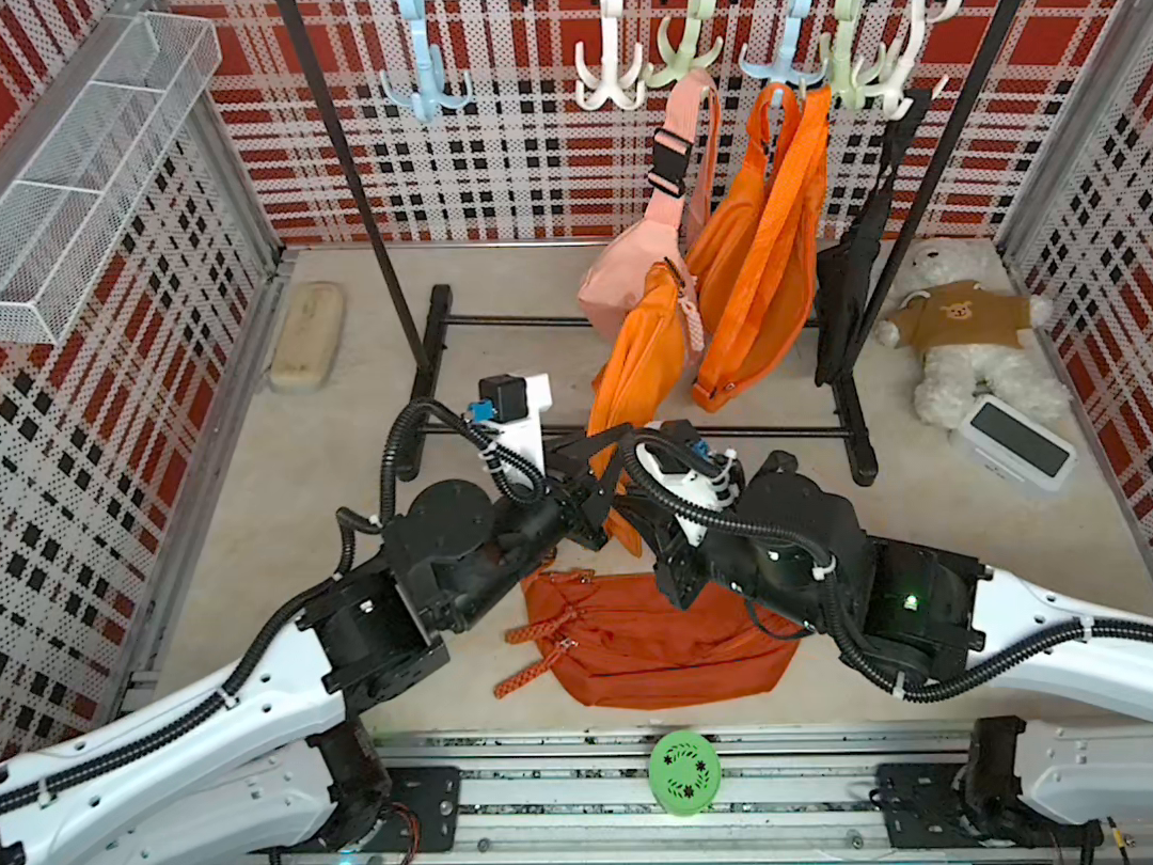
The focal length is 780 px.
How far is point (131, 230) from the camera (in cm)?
93.5
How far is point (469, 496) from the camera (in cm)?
51.9
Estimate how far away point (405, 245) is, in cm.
127.8
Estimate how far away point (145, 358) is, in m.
0.957
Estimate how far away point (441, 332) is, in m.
1.109
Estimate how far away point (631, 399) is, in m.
0.664
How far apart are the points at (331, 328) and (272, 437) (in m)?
0.169
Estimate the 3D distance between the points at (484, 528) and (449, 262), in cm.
84.1
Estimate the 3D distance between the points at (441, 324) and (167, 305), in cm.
34.8
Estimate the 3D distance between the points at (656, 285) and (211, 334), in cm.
74.4
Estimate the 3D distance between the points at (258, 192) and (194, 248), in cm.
15.0
